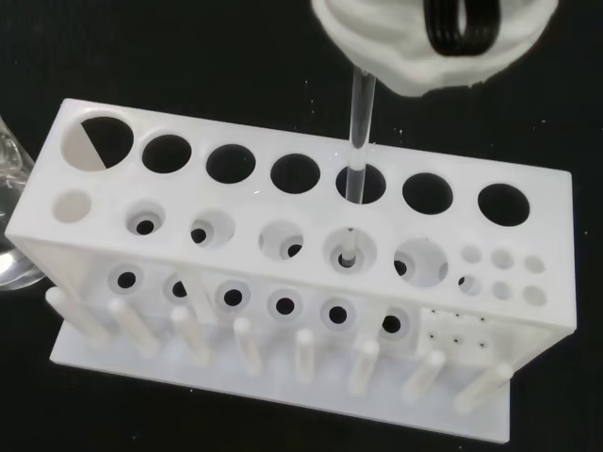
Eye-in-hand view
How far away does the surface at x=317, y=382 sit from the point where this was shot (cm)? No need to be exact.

29 centimeters

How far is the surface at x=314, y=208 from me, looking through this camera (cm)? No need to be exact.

24 centimeters

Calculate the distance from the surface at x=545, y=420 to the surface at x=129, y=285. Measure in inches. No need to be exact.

9 inches

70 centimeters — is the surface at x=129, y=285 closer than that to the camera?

yes

